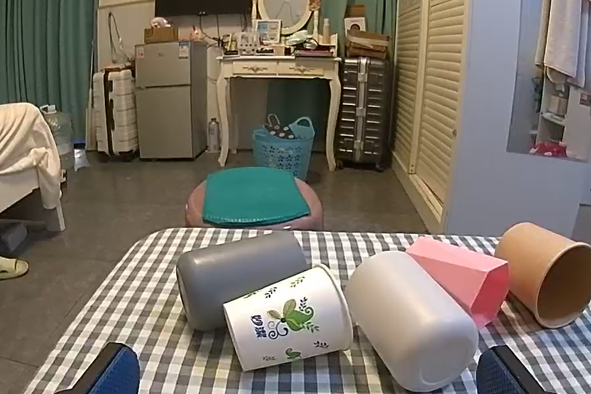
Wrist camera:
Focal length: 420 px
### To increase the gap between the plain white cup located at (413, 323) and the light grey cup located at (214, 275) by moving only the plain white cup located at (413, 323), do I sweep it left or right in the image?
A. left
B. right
B. right

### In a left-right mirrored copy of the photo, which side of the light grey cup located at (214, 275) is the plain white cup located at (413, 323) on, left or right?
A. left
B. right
A. left

